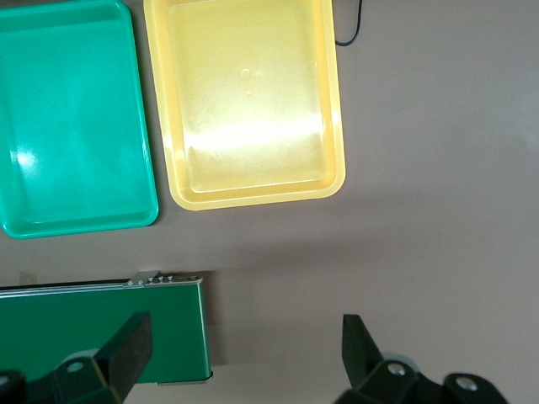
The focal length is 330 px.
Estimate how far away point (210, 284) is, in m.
0.54
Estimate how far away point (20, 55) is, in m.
0.50
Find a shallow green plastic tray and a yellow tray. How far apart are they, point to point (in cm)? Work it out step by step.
Shallow green plastic tray: pixel (77, 176), depth ≈ 51.8 cm
Yellow tray: pixel (246, 67), depth ≈ 49.3 cm
Gap across the image ≈ 31.7 cm
Depth gap = 51.8 - 49.3 = 2.5 cm
Distance = √(gap across the image² + depth gap²) = √(31.7² + 2.5²) = 31.8 cm
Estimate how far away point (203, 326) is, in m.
0.48
